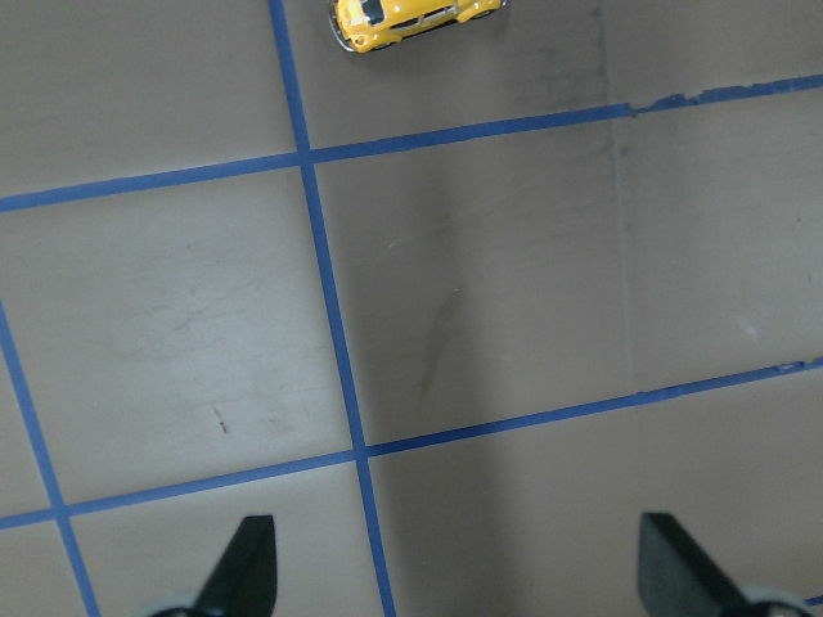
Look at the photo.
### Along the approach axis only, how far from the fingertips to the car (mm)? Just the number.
262

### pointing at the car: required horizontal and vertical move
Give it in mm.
left by 46; up by 223

